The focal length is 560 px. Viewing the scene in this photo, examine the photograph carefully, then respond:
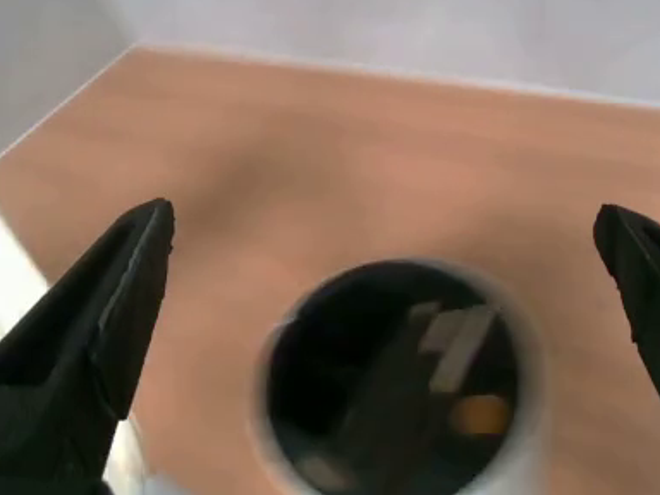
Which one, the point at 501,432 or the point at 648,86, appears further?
the point at 648,86

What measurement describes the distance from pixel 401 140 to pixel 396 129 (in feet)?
0.09

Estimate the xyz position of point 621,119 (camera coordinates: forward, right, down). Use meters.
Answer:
(0.624, 0.333, -0.146)

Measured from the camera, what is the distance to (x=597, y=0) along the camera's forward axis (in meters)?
0.56

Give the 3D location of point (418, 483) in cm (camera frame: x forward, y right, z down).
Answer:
(26.3, 4.2, 11.0)

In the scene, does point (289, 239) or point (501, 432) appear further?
point (289, 239)

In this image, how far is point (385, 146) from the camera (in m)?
0.74

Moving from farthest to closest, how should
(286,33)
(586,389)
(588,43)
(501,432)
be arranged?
(286,33) > (588,43) > (586,389) > (501,432)

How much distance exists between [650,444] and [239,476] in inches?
13.13

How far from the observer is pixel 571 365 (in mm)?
476

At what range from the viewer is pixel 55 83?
98.2 cm

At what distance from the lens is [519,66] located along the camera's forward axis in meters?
0.67

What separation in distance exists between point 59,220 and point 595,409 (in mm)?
743

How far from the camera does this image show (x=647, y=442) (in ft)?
1.38

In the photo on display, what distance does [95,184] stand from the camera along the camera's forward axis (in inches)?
34.28

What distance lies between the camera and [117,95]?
1051 mm

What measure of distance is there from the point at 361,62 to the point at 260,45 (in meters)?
0.19

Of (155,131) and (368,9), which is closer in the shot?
(368,9)

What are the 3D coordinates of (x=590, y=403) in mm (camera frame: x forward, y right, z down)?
(452, 212, 127)

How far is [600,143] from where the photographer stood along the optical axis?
622 mm

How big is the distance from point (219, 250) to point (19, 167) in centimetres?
50.7

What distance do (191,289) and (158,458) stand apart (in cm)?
19.9

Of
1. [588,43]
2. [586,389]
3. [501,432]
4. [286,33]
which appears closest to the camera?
[501,432]
